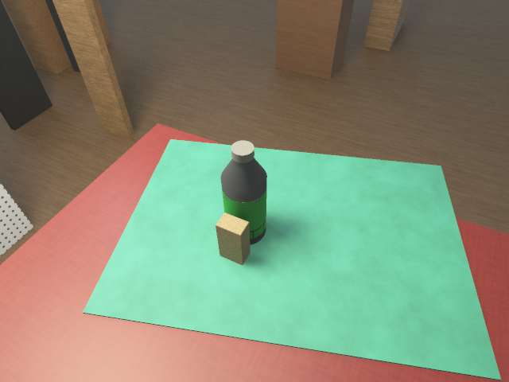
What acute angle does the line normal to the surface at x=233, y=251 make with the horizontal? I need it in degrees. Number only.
0
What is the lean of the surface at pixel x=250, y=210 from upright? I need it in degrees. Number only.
0
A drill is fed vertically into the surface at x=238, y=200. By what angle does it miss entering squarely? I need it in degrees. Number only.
90
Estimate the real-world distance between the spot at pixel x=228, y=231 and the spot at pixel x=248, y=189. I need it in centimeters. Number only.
6.6
